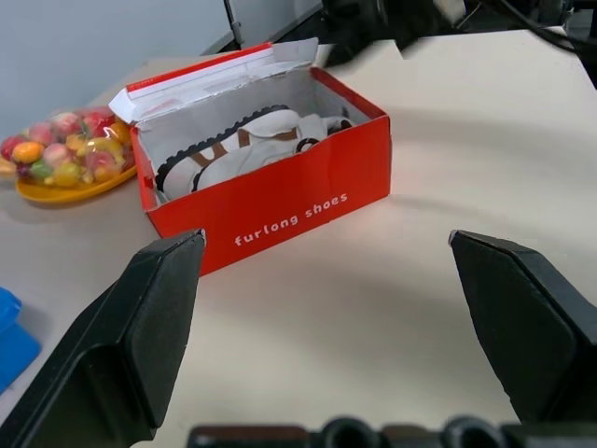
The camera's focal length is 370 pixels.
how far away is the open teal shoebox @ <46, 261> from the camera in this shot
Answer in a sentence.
There isn't an open teal shoebox in this view.
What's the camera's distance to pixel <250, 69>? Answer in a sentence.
Measured from the camera, pixel <250, 69> is 43.8 cm away.
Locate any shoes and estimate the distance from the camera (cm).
<250, 149>, 31.0 cm
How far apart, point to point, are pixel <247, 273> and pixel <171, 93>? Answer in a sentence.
The direct distance between pixel <247, 273> and pixel <171, 93> works out to 26.8 cm.
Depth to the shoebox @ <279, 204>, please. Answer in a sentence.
The camera is separated from the shoebox @ <279, 204> by 29.0 cm.
